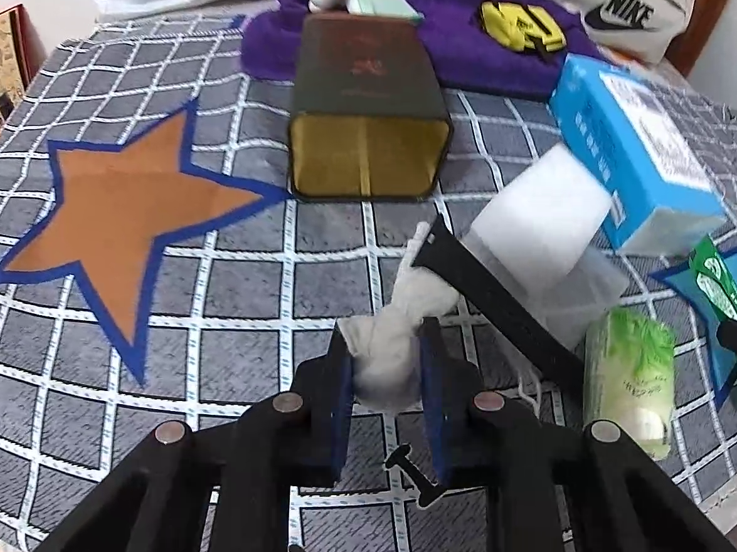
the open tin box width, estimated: 7.4 cm.
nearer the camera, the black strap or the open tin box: The black strap.
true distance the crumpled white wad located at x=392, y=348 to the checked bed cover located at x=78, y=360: 15.6 cm.
